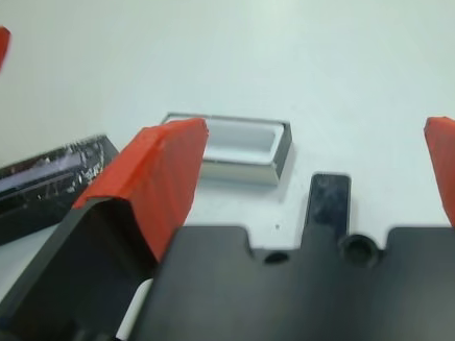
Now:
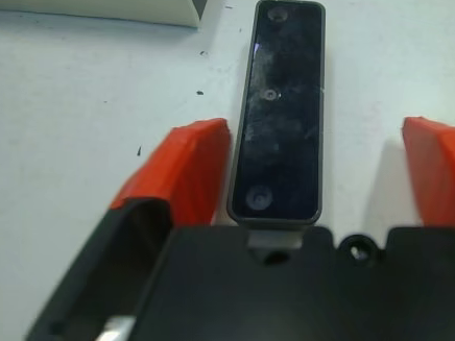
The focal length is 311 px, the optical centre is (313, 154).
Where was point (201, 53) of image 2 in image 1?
[279, 201]
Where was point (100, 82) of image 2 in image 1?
[223, 220]
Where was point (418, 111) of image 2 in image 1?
hidden
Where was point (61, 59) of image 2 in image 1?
[202, 206]
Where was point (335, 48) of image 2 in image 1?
[359, 197]
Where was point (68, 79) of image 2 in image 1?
[206, 218]
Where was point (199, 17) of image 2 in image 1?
[279, 178]
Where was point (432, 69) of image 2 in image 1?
[423, 211]
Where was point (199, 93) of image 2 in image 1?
[277, 226]
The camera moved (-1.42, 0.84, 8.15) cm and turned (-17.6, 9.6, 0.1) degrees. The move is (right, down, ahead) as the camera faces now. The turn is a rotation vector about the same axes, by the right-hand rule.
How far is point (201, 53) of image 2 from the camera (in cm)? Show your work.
In image 1: (279, 201)
Lens distortion: small
With the camera's turn undone = (279, 201) rotated by (17.6, -9.6, -0.1) degrees = (224, 105)
Shift in y = 105 - 53 = 52 px
Pixels from centre = 105 - 154 = -49 px
Depth = (focal length × move down - pixels from centre × move ahead) / shift = (311 × 0.84 - (-49) × 8.15) / 52 = (261.24 - (-399.35)) / 52 = 660.59 / 52 = 12.7 cm
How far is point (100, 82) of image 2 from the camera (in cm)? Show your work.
In image 1: (223, 220)
Lens distortion: small
With the camera's turn undone = (223, 220) rotated by (17.6, -9.6, -0.1) degrees = (165, 125)
Shift in x = 165 - 100 = 65 px
Pixels from centre = 165 - 313 = -148 px
Depth = (focal length × move right - pixels from centre × move ahead) / shift = (311 × (-1.42) - (-148) × 8.15) / 65 = (-441.62 - (-1206.2)) / 65 = 764.58 / 65 = 11.8 cm
